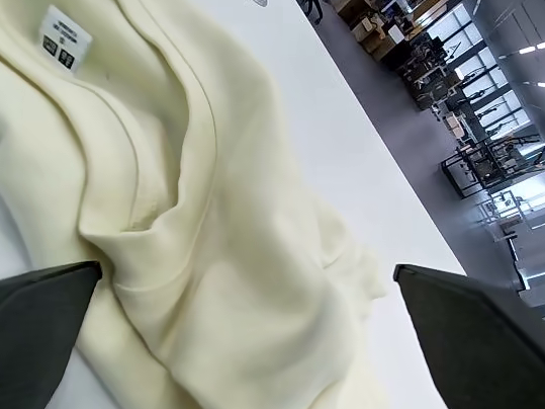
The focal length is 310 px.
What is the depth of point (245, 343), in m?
0.089
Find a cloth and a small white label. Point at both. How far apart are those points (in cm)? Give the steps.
Cloth: at (146, 163), depth ≈ 10.4 cm
Small white label: at (65, 42), depth ≈ 10.1 cm
Difference in the image plane ≈ 4.7 cm
Depth difference = 10.4 − 10.1 = 0.3 cm
Distance = √(difference in the image plane² + depth difference²) = √(4.7² + 0.3²) = 4.7 cm
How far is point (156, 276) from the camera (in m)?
0.098
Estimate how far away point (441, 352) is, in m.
0.077
